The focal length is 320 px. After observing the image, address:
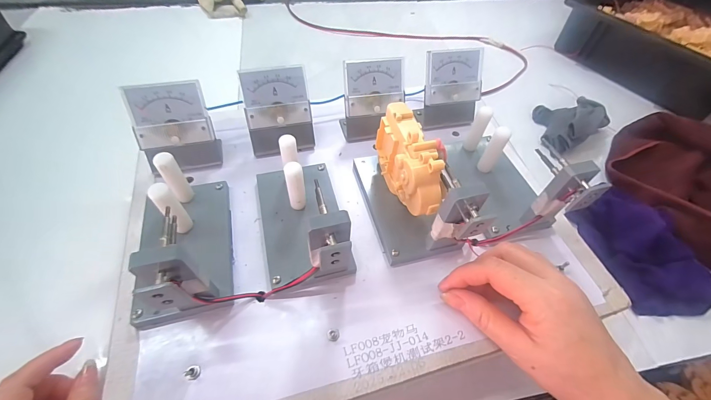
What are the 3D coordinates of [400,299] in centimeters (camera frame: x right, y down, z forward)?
(3.6, 8.0, 25.4)

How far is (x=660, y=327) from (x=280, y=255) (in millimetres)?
389

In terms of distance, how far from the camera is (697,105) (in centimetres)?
51.5

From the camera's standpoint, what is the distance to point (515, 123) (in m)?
0.506

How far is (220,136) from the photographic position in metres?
0.346

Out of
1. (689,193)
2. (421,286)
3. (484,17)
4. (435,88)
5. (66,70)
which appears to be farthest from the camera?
(484,17)

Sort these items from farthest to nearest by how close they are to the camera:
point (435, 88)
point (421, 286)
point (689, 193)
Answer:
point (689, 193), point (435, 88), point (421, 286)

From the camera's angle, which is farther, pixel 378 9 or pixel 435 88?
pixel 378 9

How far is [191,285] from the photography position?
203mm

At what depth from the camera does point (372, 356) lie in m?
0.227

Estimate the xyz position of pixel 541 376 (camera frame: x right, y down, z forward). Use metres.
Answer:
(0.123, 0.117, 0.209)

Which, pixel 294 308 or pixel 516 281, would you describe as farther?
pixel 294 308

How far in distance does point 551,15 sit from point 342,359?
0.817 m

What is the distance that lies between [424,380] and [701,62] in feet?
2.061

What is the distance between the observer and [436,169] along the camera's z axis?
231 mm

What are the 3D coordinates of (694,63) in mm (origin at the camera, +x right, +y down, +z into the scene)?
(524, -211, 489)

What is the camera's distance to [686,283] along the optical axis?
1.081 feet

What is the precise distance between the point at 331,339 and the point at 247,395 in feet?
0.212

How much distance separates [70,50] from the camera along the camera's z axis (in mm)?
555

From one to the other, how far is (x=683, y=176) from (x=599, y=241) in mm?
180

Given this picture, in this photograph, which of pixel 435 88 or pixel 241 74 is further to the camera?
pixel 435 88

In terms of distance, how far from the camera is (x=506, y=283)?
0.716ft

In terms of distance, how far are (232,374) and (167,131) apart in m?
0.213
